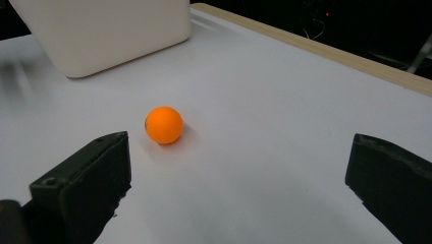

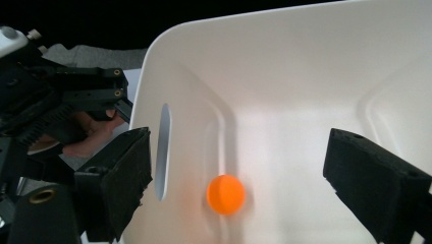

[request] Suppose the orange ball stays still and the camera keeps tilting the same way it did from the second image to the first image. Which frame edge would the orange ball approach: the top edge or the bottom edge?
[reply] the top edge
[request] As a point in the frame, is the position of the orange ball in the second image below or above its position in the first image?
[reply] below
